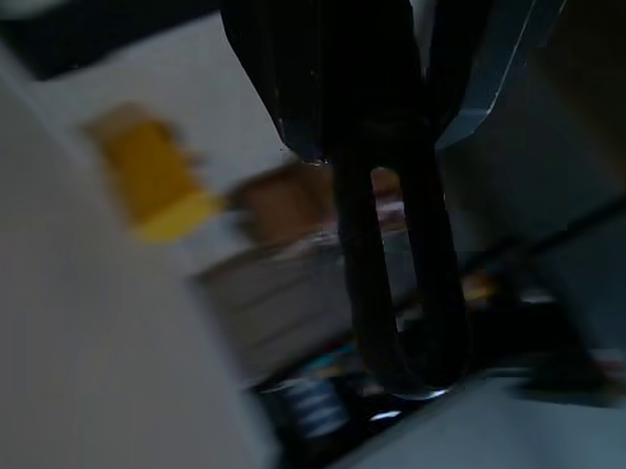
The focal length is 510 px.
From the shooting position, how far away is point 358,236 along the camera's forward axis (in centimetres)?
8.2

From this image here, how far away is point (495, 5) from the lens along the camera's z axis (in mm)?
66

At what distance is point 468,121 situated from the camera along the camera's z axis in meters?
0.092

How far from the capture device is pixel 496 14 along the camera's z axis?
0.221 feet

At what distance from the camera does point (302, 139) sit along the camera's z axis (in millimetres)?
89

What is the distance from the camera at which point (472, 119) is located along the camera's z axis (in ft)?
0.300

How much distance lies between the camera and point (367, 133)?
0.087 metres

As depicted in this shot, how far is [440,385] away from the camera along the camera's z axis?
0.263ft
